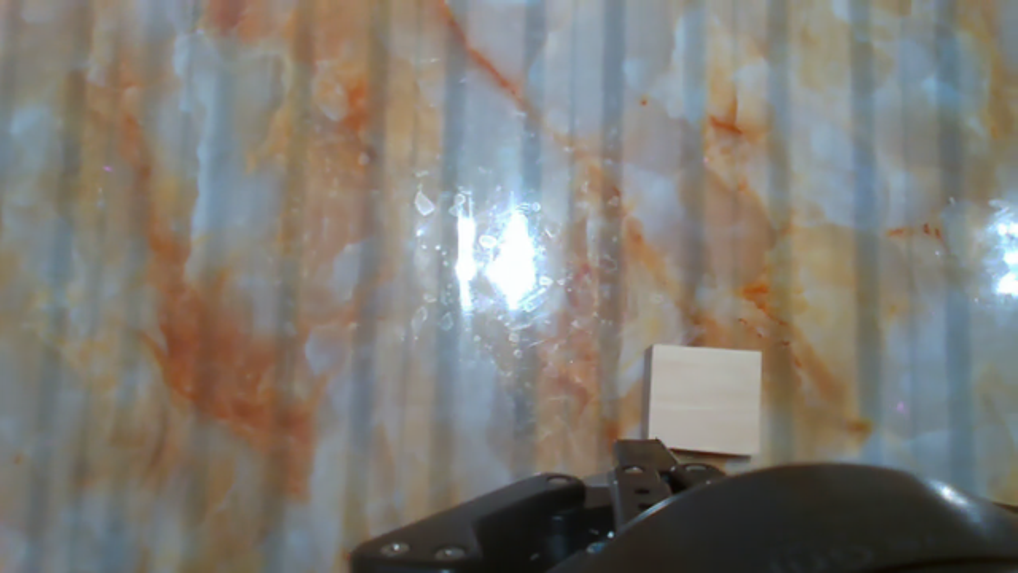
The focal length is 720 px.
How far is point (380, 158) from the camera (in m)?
0.413
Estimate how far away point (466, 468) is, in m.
0.391
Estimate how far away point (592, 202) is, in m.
0.402
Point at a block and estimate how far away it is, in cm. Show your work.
Location: (702, 395)
Opposite edges: (644, 396), (758, 404)
Size in pixels = sqrt((758 - 644)^2 + (404 - 396)^2) = 114 px
Actual size ≈ 5.3 cm
Distance = focal length * actual size / size in pixels = 720 * 5.3 / 114 = 33.5 cm
